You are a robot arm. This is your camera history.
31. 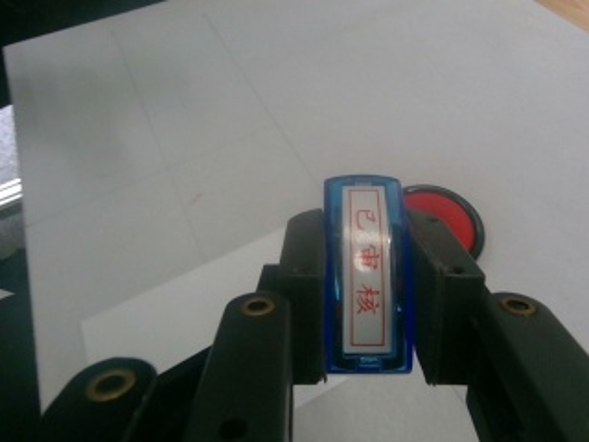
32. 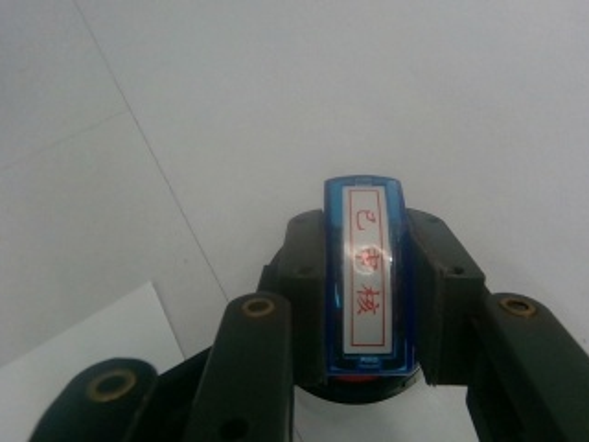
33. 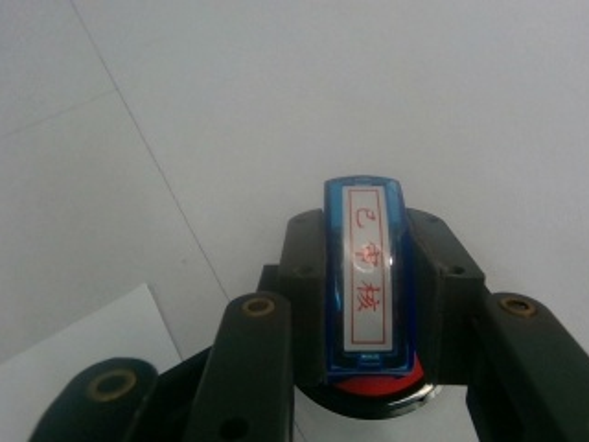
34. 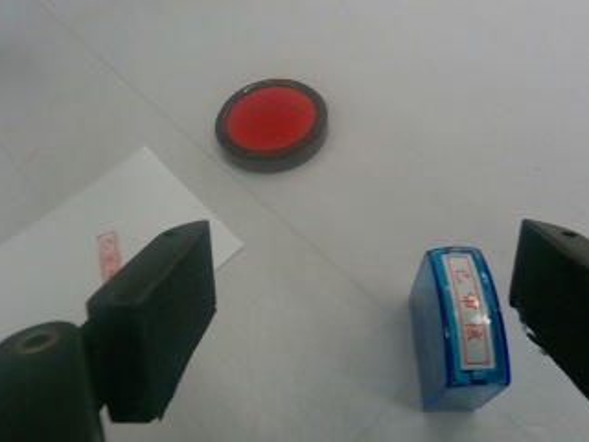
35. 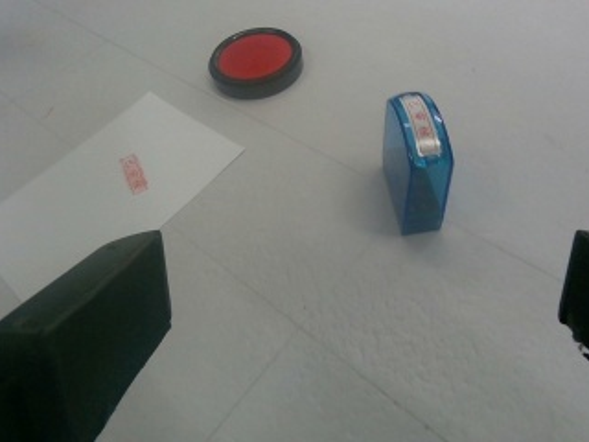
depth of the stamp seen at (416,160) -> ~0.166 meters.
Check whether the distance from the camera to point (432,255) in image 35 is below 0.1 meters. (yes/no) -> No.
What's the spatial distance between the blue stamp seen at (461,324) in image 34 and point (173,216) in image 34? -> ~0.168 meters.
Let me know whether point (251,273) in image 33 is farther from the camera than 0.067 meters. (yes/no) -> Yes.
